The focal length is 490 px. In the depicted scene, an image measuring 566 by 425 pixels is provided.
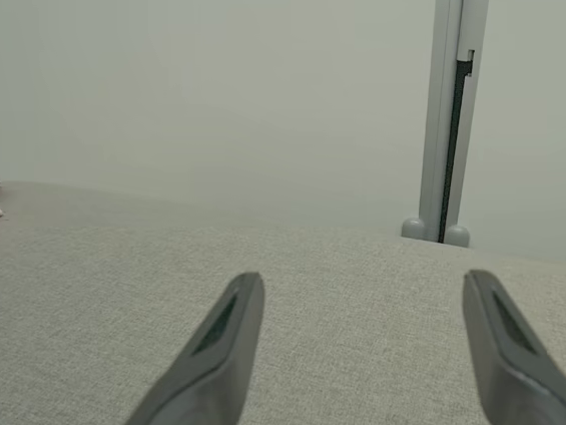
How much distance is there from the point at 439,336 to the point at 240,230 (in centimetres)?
22.7

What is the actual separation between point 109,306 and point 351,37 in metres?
0.541

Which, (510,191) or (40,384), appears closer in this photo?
(40,384)

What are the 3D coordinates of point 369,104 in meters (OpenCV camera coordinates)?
(0.133, -0.164, 0.758)

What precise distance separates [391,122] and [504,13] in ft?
0.707

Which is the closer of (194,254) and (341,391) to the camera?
(341,391)

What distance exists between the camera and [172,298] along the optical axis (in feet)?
1.178

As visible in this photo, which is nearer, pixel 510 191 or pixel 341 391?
pixel 341 391

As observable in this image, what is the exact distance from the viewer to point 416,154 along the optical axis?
75.5 centimetres

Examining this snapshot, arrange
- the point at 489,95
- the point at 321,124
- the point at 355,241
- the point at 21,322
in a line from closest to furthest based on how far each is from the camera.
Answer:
the point at 21,322 → the point at 355,241 → the point at 489,95 → the point at 321,124

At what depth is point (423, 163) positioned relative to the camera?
0.755m

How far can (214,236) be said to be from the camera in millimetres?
460

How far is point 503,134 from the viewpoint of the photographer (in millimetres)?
683

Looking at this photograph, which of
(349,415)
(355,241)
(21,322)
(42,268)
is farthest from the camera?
(355,241)

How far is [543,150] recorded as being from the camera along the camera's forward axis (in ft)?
2.183

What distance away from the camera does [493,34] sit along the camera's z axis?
64.3cm

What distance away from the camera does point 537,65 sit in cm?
63.1

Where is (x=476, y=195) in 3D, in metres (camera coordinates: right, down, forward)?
(0.299, -0.026, 0.737)

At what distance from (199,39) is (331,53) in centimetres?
22.9

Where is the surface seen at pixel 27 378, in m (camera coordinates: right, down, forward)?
(-0.142, 0.094, 0.293)

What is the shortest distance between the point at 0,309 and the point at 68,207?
0.206 m

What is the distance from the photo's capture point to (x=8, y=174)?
47.12 inches

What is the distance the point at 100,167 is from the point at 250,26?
0.457 m
